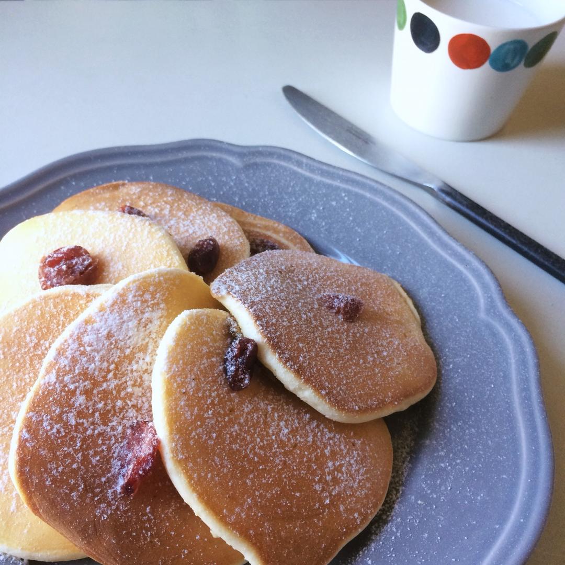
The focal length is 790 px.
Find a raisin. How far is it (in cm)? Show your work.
Pixel: (138, 455)
Edge pixels: (128, 494), (146, 420)
Apparent span = sqrt((146 - 128)^2 + (494 - 420)^2) = 76 px
True span ≈ 2.4 cm
Depth = focal length * true span / apparent span = 790 * 2.4 / 76 = 24.9 cm
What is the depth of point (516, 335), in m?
0.290
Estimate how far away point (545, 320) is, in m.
0.327
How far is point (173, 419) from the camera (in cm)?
25.1
